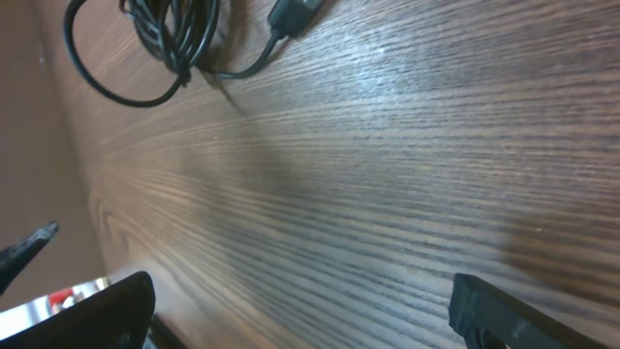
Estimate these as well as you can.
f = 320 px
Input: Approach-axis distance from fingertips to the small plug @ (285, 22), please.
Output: Roughly 0.086 m ahead of the tips.
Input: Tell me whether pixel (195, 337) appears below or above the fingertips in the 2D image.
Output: Pixel (195, 337) appears below the fingertips in the 2D image.
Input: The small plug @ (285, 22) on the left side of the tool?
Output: yes
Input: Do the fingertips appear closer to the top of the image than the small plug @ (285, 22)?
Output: No.
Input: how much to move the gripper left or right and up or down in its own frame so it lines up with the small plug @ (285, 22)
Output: It's 0.010 m to the left and 0.074 m up in the gripper's frame.
